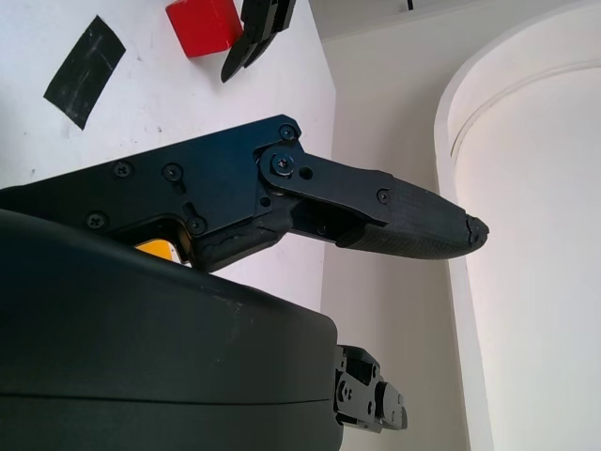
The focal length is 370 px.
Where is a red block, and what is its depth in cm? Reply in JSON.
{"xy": [208, 25], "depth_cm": 34.3}
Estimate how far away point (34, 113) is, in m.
0.21
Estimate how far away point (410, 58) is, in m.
1.35
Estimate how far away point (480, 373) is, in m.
0.67
